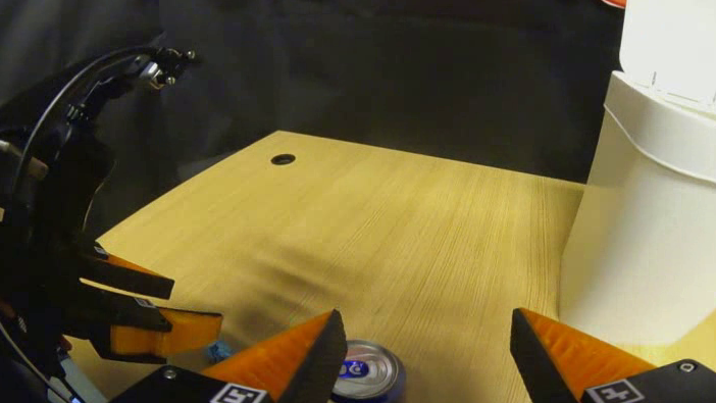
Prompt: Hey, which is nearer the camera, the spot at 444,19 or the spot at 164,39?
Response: The spot at 444,19.

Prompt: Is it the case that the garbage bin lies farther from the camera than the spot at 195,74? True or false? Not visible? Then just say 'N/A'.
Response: False.

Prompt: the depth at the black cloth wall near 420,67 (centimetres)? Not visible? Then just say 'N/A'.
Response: 51.4 centimetres.

